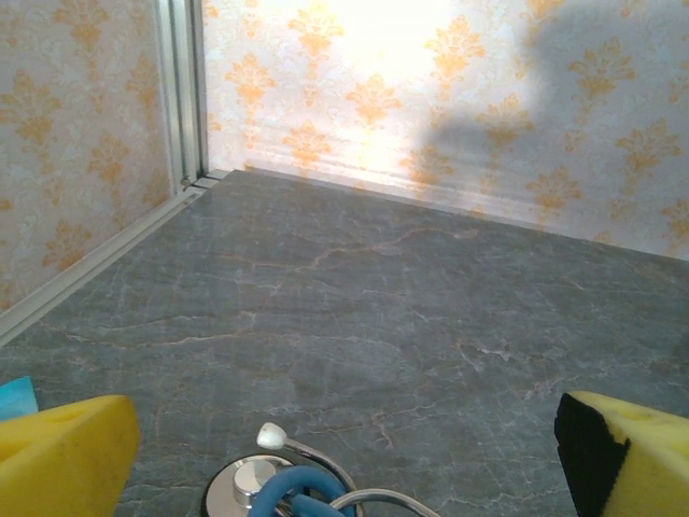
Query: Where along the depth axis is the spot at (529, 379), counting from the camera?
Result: about 0.27 meters
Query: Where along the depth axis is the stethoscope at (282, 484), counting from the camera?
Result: about 0.17 meters
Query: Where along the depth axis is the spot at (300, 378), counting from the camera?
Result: about 0.25 meters
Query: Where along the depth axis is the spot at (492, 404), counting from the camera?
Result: about 0.25 meters
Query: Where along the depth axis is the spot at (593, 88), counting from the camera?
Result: about 0.41 meters
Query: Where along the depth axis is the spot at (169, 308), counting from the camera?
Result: about 0.29 meters
